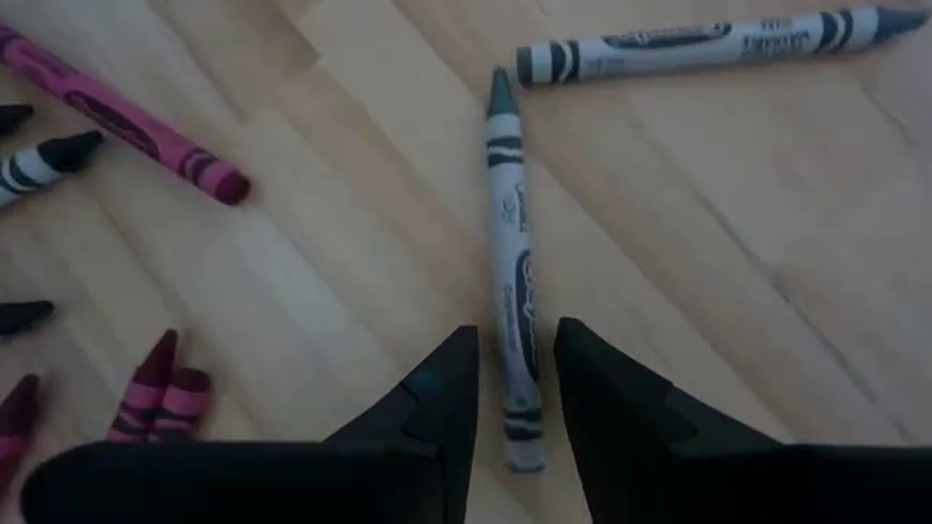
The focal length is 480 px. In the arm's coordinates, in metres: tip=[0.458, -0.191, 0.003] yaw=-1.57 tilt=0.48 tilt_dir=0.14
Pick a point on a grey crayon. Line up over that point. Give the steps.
Grey crayon: at (510, 249)
Going straight down, the gripper lands at: (517, 344)
Offset right in the image ~ -0.002 m
Offset up in the image ~ 0.021 m
Image right, in the arm's axes = (cos(yaw), sin(yaw)) = (cos(-1.57), sin(-1.57)) = (0.001, -1.000)
Image up, in the arm's axes = (-sin(yaw), cos(yaw)) = (1.000, 0.001)
Move = offset right * image right + offset up * image up = -0.002 * (0.001, -1.000) + 0.021 * (1.000, 0.001) = (0.021, 0.002) m
Target = tip + move = (0.458, -0.191) + (0.021, 0.002) = (0.479, -0.189) m
Length of the move = sqrt(0.021**2 + 0.002**2) = 0.021 m
Already lined up (within 0.02 m)? 0.021 >= 0.02, so no
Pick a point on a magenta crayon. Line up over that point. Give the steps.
Magenta crayon: at (124, 124)
Going straight down, the gripper lands at: (517, 344)
Offset right in the image ~ -0.094 m
Offset up in the image ~ 0.052 m
Image right, in the arm's axes = (cos(yaw), sin(yaw)) = (cos(-1.57), sin(-1.57)) = (0.001, -1.000)
Image up, in the arm's axes = (-sin(yaw), cos(yaw)) = (1.000, 0.001)
Move = offset right * image right + offset up * image up = -0.094 * (0.001, -1.000) + 0.052 * (1.000, 0.001) = (0.052, 0.094) m
Target = tip + move = (0.458, -0.191) + (0.052, 0.094) = (0.510, -0.097) m
Length of the move = sqrt(0.052**2 + 0.094**2) = 0.107 m
Already lined up (within 0.02 m)? 0.107 >= 0.02, so no
